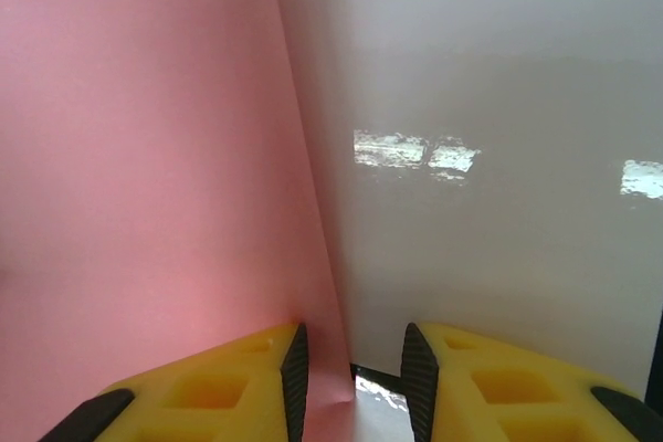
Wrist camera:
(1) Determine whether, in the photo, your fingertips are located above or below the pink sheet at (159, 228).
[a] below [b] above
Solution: a
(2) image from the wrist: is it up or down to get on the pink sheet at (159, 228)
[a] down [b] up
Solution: b
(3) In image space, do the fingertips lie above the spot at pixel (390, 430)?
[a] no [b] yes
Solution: b
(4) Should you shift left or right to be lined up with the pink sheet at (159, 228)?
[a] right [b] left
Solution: b
